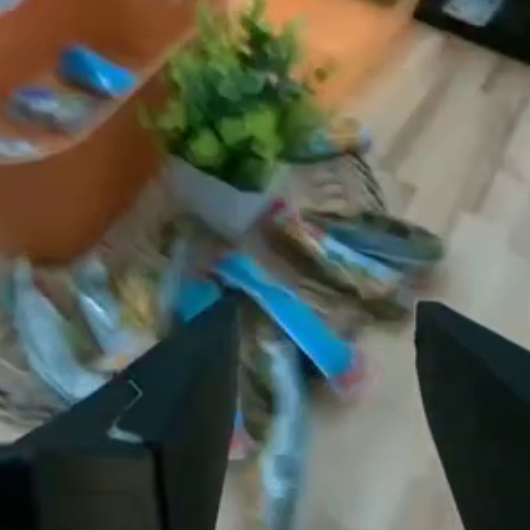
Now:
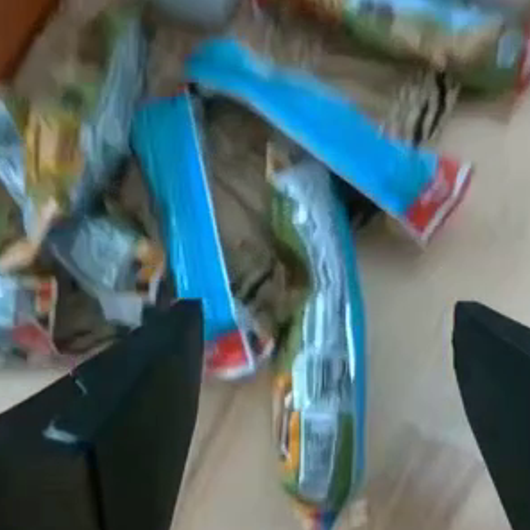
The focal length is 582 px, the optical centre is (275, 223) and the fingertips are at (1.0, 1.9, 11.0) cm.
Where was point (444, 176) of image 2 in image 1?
[359, 362]
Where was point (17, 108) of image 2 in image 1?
[111, 271]
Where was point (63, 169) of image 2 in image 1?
[153, 320]
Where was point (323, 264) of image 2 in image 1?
[287, 399]
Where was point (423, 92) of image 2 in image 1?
[352, 310]
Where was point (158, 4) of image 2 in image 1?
[202, 221]
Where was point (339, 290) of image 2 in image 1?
[295, 417]
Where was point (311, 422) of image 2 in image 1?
[274, 491]
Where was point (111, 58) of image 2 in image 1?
[174, 252]
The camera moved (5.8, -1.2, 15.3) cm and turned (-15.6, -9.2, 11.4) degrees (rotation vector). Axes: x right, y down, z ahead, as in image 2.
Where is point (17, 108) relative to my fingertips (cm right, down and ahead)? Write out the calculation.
In image 1: (111, 271)
Lens distortion: small
Corrected for the turn = (111, 271) rotated by (15.6, 9.2, -11.4) degrees = (204, 135)
Parallax in x = 204 - 17 = 187 px
Pixels from centre = 204 - 275 = -71 px
Depth = (focal length × move right - pixels from centre × move ahead) / parallax = (582 × 5.8 - (-71) × 15.3) / 187 = (3375.6 - (-1086.3)) / 187 = 4461.9 / 187 = 23.9 cm
Right of the camera = (x - centre x) × depth / focal length = (17 - 275) × 23.9 / 582 = -10.6 cm
Down from the camera = (y - centre y) × depth / focal length = (108 - 223) × 23.9 / 582 = -4.7 cm
From the fingertips = (right, down, depth) - fingertips = (-10.6, -4.7, 23.9) - (1.0, 1.9, 11.0) = (-11.6, -6.6, 12.9) cm
Between the fingers? no
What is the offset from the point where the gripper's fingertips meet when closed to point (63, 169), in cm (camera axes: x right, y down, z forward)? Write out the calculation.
In image 1: (153, 320)
Lens distortion: small
Corrected for the turn = (153, 320) rotated by (15.6, 9.2, -11.4) degrees = (254, 173)
Parallax in x = 254 - 63 = 191 px
Pixels from centre = 254 - 275 = -21 px
Depth = (focal length × move right - pixels from centre × move ahead) / parallax = (582 × 5.8 - (-21) × 15.3) / 191 = (3375.6 - (-321.3)) / 191 = 3696.9 / 191 = 19.4 cm
Right of the camera = (x - centre x) × depth / focal length = (63 - 275) × 19.4 / 582 = -7.1 cm
Down from the camera = (y - centre y) × depth / focal length = (169 - 223) × 19.4 / 582 = -1.8 cm
From the fingertips = (right, down, depth) - fingertips = (-7.1, -1.8, 19.4) - (1.0, 1.9, 11.0) = (-8.1, -3.7, 8.4) cm
Between the fingers? no
